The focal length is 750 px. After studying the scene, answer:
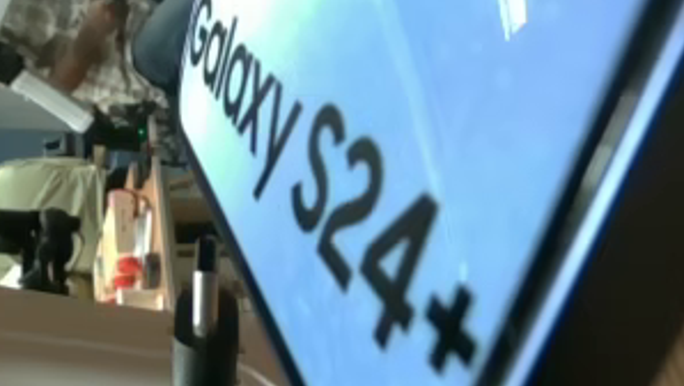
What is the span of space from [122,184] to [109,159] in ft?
0.597

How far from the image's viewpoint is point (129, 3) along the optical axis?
1.904m

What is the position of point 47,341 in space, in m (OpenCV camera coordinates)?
(-0.116, 0.058, 0.277)

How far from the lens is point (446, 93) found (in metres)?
0.041

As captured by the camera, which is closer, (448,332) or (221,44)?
(448,332)

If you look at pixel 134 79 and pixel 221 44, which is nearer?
pixel 221 44

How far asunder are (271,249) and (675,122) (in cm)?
3.5

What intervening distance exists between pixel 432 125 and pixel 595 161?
1.1cm

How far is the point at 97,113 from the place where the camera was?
1832 mm

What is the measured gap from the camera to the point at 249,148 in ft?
0.225

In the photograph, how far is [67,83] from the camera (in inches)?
69.21

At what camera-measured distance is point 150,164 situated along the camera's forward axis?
1904 mm

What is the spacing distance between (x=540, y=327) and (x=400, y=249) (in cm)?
1.1

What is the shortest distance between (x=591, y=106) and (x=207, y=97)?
0.058m

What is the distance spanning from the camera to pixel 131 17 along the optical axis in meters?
1.879

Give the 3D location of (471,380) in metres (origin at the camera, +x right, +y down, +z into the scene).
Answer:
(0.006, 0.009, 0.035)

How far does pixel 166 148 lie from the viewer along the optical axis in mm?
1867

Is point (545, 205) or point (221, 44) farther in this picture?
point (221, 44)

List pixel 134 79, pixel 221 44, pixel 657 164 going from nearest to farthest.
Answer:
pixel 657 164 < pixel 221 44 < pixel 134 79

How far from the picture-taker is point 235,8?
7.9 centimetres

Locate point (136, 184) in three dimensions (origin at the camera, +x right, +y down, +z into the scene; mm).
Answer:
(-567, -23, 1997)

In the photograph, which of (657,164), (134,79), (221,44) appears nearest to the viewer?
(657,164)
